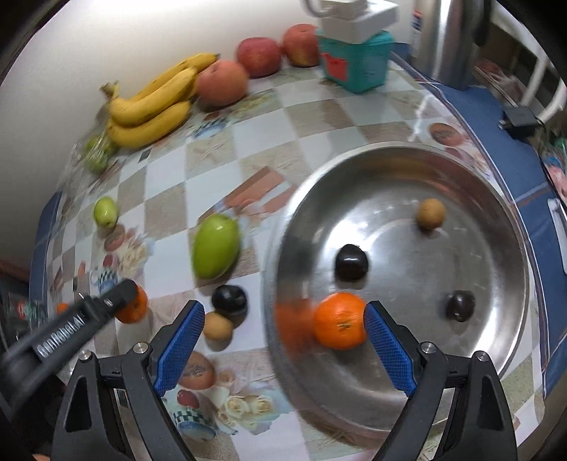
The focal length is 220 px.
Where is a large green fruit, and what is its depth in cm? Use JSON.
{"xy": [217, 239], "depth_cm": 16.1}
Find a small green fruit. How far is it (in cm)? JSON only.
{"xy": [105, 212], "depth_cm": 21.3}
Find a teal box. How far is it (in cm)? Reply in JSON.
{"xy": [359, 67], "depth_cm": 18.2}
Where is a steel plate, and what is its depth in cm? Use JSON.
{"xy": [363, 199], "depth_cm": 17.6}
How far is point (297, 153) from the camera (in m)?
0.205
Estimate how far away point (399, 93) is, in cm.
21.2
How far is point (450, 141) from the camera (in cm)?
17.7
